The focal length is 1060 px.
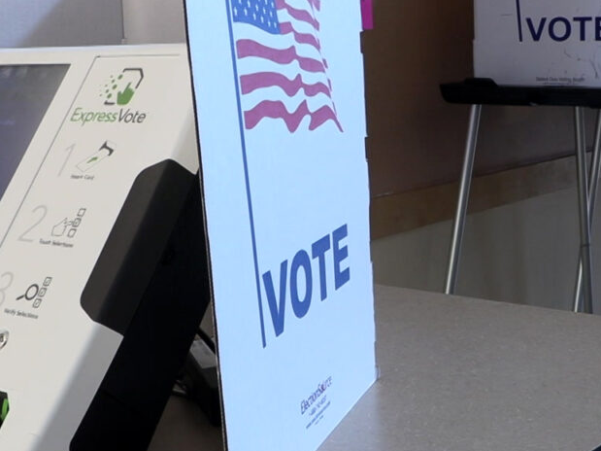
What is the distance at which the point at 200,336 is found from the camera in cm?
97

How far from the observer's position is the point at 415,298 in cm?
127

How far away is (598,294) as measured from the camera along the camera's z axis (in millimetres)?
2906

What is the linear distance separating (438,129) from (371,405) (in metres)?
1.50

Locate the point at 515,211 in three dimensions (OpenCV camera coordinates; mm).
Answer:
(528, -34, 2584)

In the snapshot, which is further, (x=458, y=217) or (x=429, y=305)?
(x=458, y=217)

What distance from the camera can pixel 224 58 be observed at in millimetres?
633

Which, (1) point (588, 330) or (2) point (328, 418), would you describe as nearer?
(2) point (328, 418)

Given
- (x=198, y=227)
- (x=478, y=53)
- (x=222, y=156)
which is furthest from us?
(x=478, y=53)

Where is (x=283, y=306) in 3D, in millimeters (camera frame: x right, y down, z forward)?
(-10, 54, 717)

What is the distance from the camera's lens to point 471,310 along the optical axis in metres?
1.20

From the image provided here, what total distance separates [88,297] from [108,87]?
18 cm

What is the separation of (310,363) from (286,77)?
206 millimetres

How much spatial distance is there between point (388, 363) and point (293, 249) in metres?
0.32

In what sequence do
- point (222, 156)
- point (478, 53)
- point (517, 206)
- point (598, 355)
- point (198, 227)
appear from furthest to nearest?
point (517, 206) > point (478, 53) > point (598, 355) > point (198, 227) > point (222, 156)

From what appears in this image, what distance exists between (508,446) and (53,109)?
430mm

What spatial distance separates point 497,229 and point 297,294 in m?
1.85

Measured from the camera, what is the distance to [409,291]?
1.30 m

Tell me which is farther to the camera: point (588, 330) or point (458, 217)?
point (458, 217)

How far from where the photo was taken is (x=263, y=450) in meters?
0.69

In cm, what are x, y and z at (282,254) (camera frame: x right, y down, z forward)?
(-1, 2, 72)

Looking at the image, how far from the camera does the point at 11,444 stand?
691 mm

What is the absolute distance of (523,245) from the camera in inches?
103
